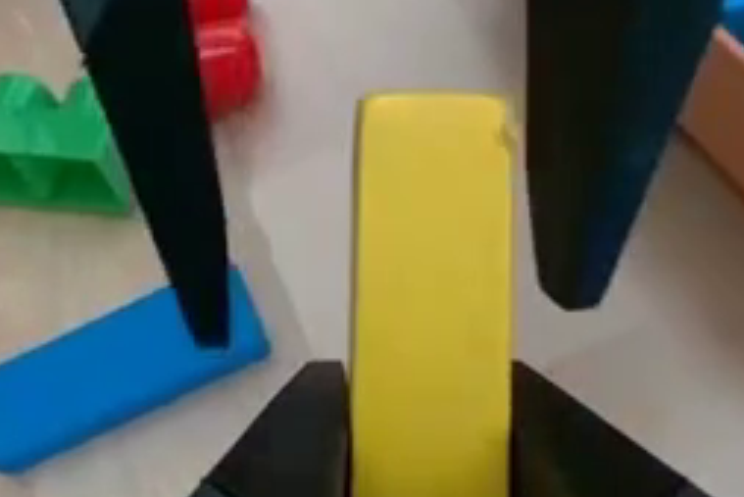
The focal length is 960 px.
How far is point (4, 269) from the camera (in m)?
0.321
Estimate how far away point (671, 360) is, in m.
0.265
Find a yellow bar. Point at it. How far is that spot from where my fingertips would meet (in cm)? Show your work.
Where the fingertips would meet: pixel (417, 396), depth ≈ 10.9 cm
Yellow bar: pixel (430, 260), depth ≈ 8.8 cm
Forward = object depth − fingertip depth = 8.8 − 10.9 = -2.1 cm
Right of the fingertips ≈ -0.1 cm
Down from the fingertips ≈ -1.6 cm
Straight-line distance = √(forward² + right² + down²) = √((-2.1)² + (-0.1)² + (-1.6)²) = 2.6 cm
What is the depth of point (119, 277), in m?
0.310
